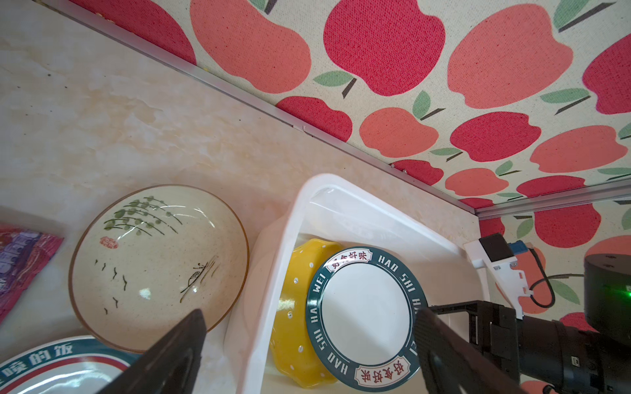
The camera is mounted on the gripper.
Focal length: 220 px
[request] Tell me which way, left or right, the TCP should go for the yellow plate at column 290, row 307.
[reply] Left
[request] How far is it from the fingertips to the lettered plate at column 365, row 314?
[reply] About 9.2 in
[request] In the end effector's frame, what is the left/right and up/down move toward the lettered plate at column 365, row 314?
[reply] 2.8 in right, then 7.0 in down
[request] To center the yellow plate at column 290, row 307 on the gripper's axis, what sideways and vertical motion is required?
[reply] 1.1 in left, then 6.8 in down
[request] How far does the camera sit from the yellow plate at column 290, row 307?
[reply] About 11.7 in
